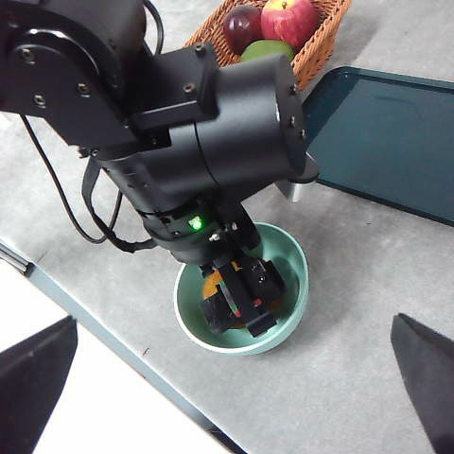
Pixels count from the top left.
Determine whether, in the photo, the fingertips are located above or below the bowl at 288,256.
below
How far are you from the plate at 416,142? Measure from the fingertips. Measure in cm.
38.0
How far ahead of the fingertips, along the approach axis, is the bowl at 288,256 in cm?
23.8
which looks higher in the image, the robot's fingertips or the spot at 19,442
the robot's fingertips
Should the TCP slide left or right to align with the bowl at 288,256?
right
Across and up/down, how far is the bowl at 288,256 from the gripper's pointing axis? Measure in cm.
right 4.8 / down 9.0
